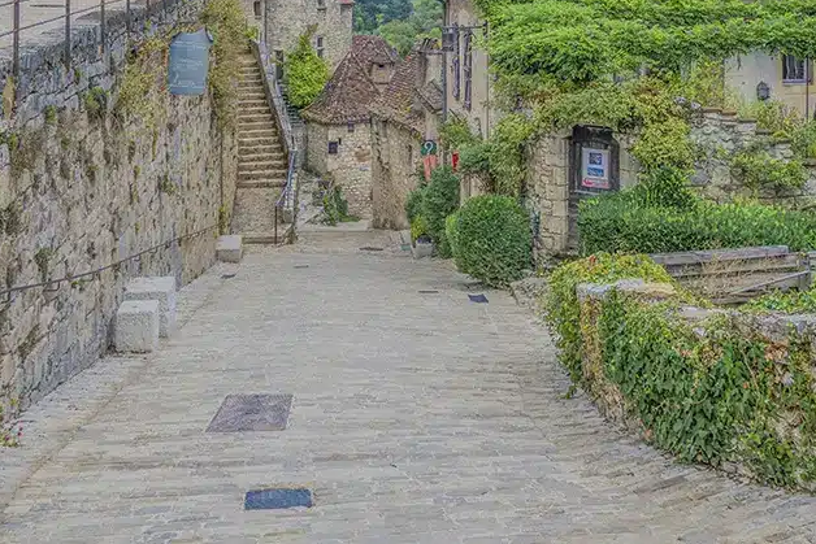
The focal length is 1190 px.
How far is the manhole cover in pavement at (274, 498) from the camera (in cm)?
700.4
